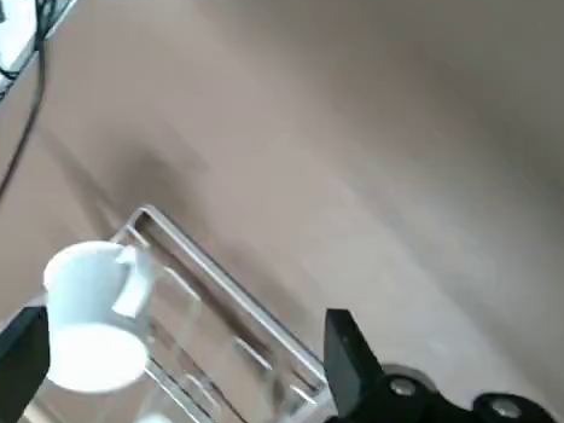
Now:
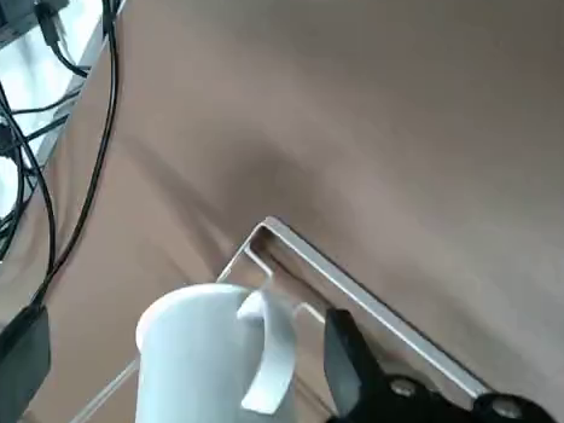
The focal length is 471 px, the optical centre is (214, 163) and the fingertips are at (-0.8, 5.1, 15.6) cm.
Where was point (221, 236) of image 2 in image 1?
[113, 217]
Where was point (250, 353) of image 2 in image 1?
[120, 282]
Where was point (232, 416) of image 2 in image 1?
[106, 314]
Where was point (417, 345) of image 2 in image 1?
[243, 300]
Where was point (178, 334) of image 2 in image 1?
[76, 269]
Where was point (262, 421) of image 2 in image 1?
[123, 317]
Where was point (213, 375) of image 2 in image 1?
[96, 292]
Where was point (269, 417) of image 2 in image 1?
[127, 316]
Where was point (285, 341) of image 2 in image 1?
[144, 275]
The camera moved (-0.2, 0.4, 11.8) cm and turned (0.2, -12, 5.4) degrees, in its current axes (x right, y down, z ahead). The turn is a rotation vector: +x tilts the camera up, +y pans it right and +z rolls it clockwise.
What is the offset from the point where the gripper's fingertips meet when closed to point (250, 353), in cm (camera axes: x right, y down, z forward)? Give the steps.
In image 1: (120, 282)
Lens distortion: small
Corrected for the turn = (120, 282) rotated by (-0.2, 12, -5.4) degrees = (231, 285)
Shift in y = 285 − 353 = -68 px
Pixels from centre = 285 − 163 = 122 px
Depth = (focal length × move down − pixels from centre × move ahead) / shift = (471 × 0.4 − 122 × 11.8) / (-68) = (188.4 − 1439.6) / (-68) = -1251.2 / (-68) = 18.4 cm
Right of the camera = (x − centre x) × depth / focal length = (250 − 214) × 18.4 / 471 = 1.4 cm
Down from the camera = (y − centre y) × depth / focal length = (353 − 163) × 18.4 / 471 = 7.4 cm
Offset = (right, down, depth) − fingertips = (1.4, 7.4, 18.4) − (-0.8, 5.1, 15.6) = (2.2, 2.3, 2.8) cm
Between the fingers? no
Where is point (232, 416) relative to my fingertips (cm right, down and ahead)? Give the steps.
In image 1: (106, 314)
Lens distortion: small
Corrected for the turn = (106, 314) rotated by (-0.2, 12, -5.4) degrees = (221, 317)
Shift in y = 317 − 416 = -99 px
Pixels from centre = 317 − 163 = 154 px
Depth = (focal length × move down − pixels from centre × move ahead) / shift = (471 × 0.4 − 154 × 11.8) / (-99) = (188.4 − 1817.2) / (-99) = -1628.8 / (-99) = 16.5 cm
Right of the camera = (x − centre x) × depth / focal length = (232 − 214) × 16.5 / 471 = 0.6 cm
Down from the camera = (y − centre y) × depth / focal length = (416 − 163) × 16.5 / 471 = 8.9 cm
Offset = (right, down, depth) − fingertips = (0.6, 8.9, 16.5) − (-0.8, 5.1, 15.6) = (1.4, 3.8, 0.9) cm
Between the fingers? no
